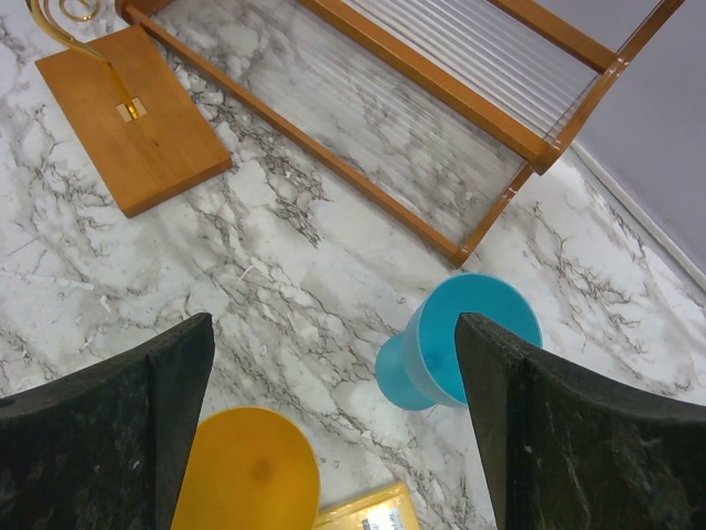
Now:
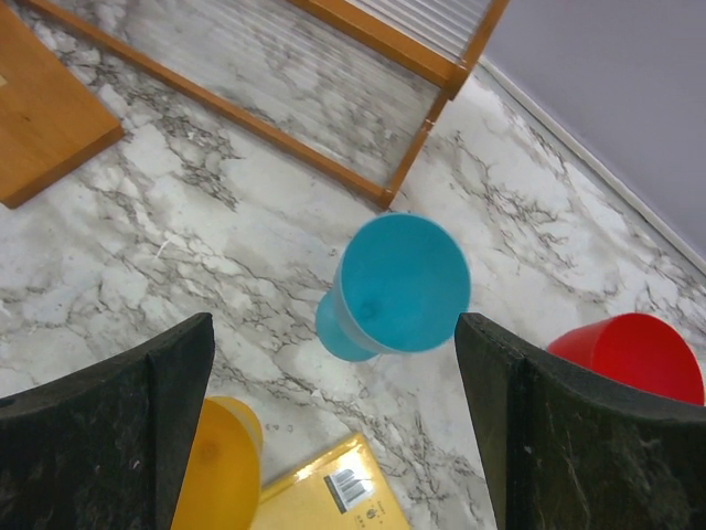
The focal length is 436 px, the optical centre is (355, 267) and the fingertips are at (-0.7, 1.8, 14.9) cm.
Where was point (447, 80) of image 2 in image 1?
[538, 156]
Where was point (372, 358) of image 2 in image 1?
[427, 408]
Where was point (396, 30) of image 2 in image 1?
[489, 102]
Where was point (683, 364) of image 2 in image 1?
out of view
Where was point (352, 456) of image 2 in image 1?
[393, 505]
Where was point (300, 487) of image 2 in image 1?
[337, 525]
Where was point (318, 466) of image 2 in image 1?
[358, 508]
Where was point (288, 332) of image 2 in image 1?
[348, 370]
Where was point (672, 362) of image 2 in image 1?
out of view
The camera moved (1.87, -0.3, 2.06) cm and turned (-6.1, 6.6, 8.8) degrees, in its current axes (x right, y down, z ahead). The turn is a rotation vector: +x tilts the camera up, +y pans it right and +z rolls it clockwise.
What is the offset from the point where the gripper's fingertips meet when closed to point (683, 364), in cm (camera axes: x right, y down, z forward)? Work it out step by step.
Same point in image 1: out of view, so can't triangulate
Depth ≈ 28.5 cm
Right of the camera ≈ 21.8 cm
Down from the camera ≈ 6.5 cm
Offset = (right, down, depth) − fingertips = (21.8, 6.5, 28.5) − (-0.7, 1.8, 14.9) = (22.5, 4.7, 13.6) cm
If I closed now, would that point be between the fingertips? no
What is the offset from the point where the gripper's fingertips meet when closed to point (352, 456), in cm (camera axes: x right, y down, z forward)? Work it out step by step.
Same point in image 1: (393, 505)
Lens distortion: small
Corrected for the turn = (393, 505) rotated by (6.1, -6.6, -8.8) degrees = (373, 442)
Parallax in x = 373 − 352 = 21 px
Pixels from centre = 373 − 355 = 18 px
Depth = (focal length × move right − pixels from centre × move ahead) / parallax = (436 × 1.87 − 18 × 2.06) / 21 = (815.32 − 37.08) / 21 = 778.24 / 21 = 37.1 cm
Right of the camera ≈ -0.2 cm
Down from the camera ≈ 16.2 cm
Offset = (right, down, depth) − fingertips = (-0.2, 16.2, 37.1) − (-0.7, 1.8, 14.9) = (0.5, 14.4, 22.2) cm
If I closed now, would that point be between the fingertips? no
